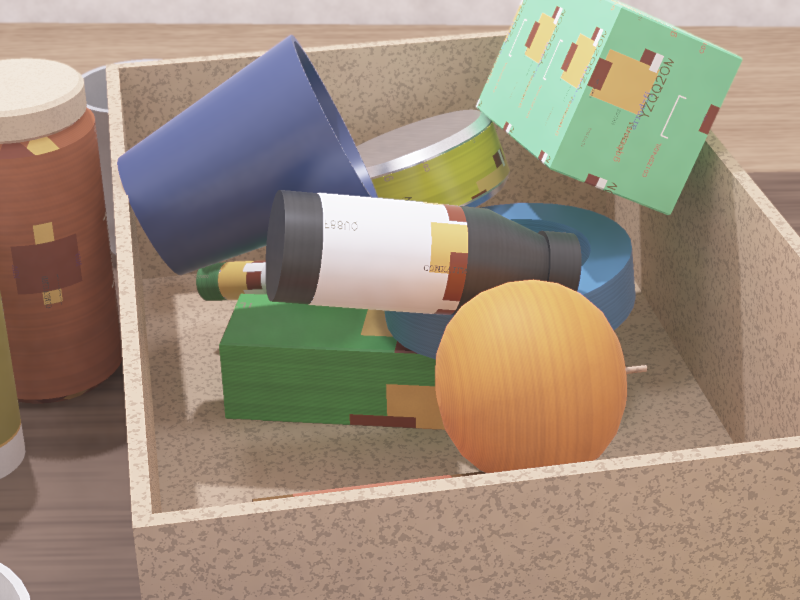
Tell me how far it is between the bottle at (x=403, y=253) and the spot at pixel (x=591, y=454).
106 millimetres.
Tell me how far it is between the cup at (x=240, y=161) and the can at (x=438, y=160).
113 millimetres.
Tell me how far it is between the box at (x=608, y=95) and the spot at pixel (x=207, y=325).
249 millimetres.
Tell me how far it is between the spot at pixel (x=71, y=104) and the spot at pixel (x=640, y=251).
295 millimetres.
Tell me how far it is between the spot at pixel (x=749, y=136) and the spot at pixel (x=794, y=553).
2350 millimetres.
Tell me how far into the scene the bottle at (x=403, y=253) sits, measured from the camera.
659 millimetres.
